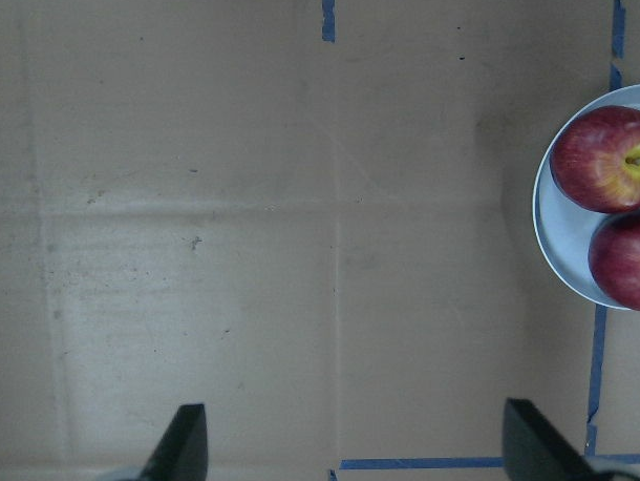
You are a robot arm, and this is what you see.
**Question:** distance camera the spot at (467, 255)
**Answer:** Approx. 41.6 centimeters

**Question:** distance the spot at (392, 176) and the spot at (256, 58)
**Answer:** Approx. 14.8 centimeters

**Question:** Determine the distance from the spot at (152, 42) to the spot at (467, 255).
**Answer:** Approx. 31.4 centimeters

